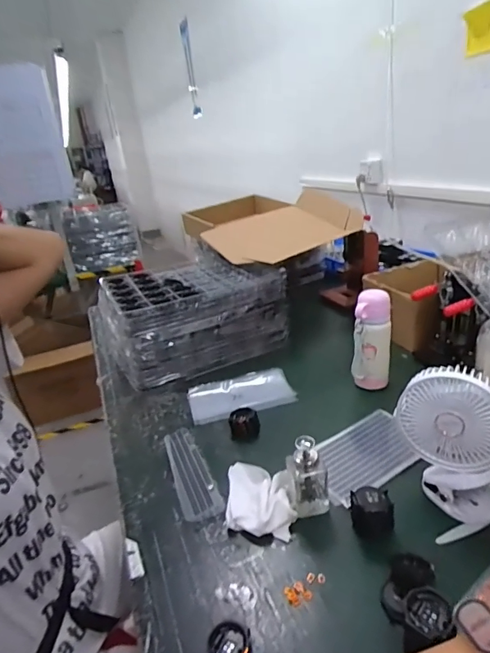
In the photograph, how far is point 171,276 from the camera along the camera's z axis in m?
1.21

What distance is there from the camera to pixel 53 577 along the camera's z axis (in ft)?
2.08

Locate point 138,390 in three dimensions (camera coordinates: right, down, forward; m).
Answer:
(-0.259, 0.155, 1.072)

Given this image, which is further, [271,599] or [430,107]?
[430,107]

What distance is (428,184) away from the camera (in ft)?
5.15

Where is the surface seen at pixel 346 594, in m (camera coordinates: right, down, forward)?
(0.127, 0.334, 0.549)

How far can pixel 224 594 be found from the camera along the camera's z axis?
1.823ft

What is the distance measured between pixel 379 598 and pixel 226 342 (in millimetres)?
689

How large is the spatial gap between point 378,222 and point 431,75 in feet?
1.76

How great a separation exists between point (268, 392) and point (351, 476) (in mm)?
309

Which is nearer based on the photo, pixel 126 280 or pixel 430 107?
pixel 126 280

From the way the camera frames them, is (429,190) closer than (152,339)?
No

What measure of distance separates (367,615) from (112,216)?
8.377 feet

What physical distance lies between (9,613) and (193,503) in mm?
270

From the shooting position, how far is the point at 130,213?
2757 millimetres

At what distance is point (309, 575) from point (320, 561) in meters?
0.03

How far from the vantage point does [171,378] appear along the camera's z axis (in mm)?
1070

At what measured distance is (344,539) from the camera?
628mm

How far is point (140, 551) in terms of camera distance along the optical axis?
631 mm

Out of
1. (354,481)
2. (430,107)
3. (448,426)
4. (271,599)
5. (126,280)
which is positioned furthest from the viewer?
(430,107)

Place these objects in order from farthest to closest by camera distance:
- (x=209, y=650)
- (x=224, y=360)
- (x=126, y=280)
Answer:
(x=126, y=280) → (x=224, y=360) → (x=209, y=650)

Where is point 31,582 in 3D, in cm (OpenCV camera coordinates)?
(-28.6, 34.4, 59.1)

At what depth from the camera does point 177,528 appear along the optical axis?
2.151ft
